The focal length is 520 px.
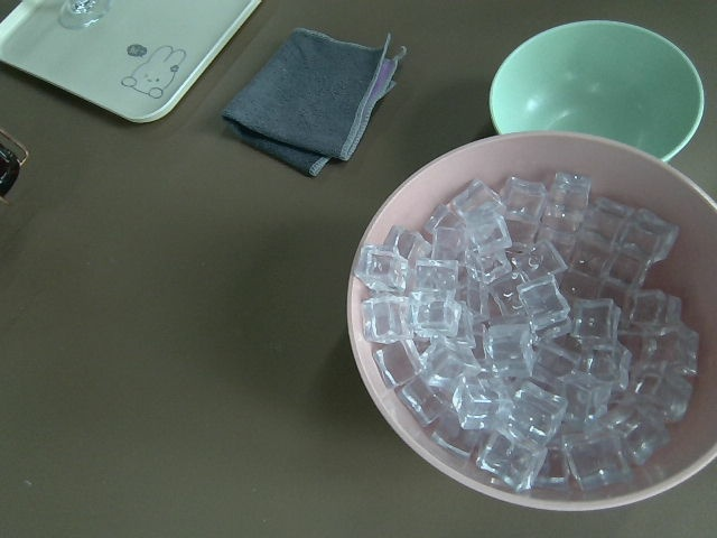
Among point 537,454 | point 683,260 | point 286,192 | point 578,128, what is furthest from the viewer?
point 286,192

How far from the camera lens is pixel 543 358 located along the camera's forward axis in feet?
0.976

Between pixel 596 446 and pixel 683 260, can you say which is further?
pixel 683 260

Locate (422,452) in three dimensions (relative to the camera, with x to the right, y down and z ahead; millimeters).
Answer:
(29, 86, 241)

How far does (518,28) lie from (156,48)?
0.373m

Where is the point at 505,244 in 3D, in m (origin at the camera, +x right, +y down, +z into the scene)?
(0.088, -0.013, 0.311)

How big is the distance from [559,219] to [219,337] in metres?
0.260

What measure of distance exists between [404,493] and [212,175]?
31.2 cm

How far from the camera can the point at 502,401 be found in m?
0.277

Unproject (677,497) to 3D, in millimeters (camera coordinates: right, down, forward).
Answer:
(182, 132, 296)

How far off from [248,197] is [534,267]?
0.817ft

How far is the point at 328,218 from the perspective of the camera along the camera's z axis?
424 mm

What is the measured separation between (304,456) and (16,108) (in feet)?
1.659

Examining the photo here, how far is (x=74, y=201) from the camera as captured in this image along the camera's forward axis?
491 millimetres

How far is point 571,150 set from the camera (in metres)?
0.305

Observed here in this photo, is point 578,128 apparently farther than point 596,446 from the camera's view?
Yes

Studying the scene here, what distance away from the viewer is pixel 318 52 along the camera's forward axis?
19.28 inches

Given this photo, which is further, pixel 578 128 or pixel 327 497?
pixel 578 128

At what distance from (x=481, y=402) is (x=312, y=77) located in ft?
1.109

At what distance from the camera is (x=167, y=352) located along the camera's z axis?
404 millimetres

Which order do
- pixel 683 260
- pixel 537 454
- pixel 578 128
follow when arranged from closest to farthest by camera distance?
pixel 537 454 < pixel 683 260 < pixel 578 128

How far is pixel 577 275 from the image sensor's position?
12.77 inches

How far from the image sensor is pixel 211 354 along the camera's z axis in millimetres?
395
